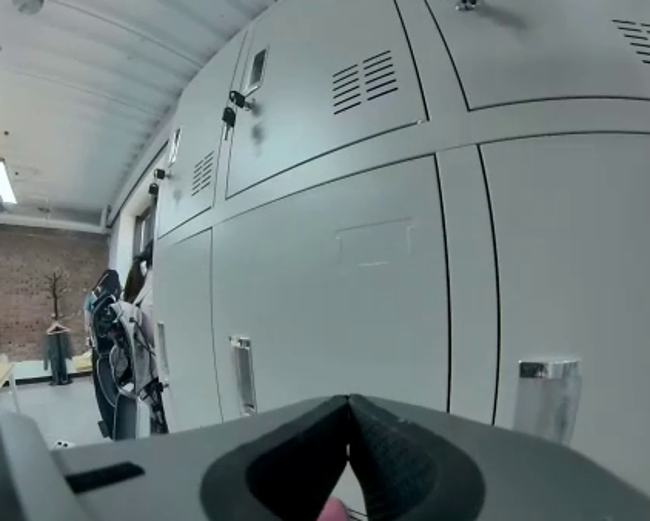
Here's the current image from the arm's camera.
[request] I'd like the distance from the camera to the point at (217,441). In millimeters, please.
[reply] 58
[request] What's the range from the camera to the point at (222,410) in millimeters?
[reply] 275
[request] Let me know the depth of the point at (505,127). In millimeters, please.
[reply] 123
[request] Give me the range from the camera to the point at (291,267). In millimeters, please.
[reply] 217
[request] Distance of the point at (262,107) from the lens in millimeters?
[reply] 281
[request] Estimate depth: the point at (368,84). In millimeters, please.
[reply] 191
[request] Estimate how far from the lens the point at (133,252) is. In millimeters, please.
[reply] 2927
